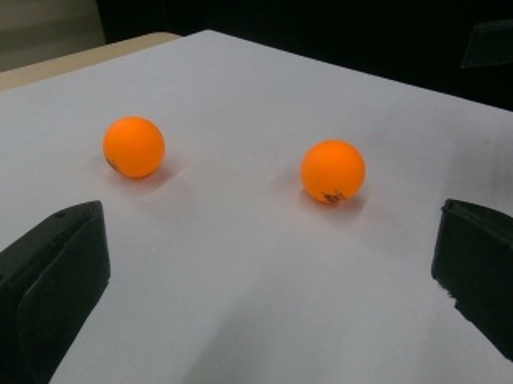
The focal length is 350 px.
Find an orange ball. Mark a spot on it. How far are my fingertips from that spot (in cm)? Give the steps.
Where the fingertips would meet: at (263, 215), depth ≈ 11.4 cm
Orange ball: at (334, 165), depth ≈ 20.4 cm
Forward = object depth − fingertip depth = 20.4 − 11.4 = 9.0 cm
Right of the fingertips ≈ 4.9 cm
Down from the fingertips ≈ -2.3 cm
Straight-line distance = √(forward² + right² + down²) = √(9.0² + 4.9² + (-2.3)²) = 10.5 cm
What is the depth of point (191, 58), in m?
0.423
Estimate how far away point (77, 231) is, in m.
0.073
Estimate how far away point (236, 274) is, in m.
0.182
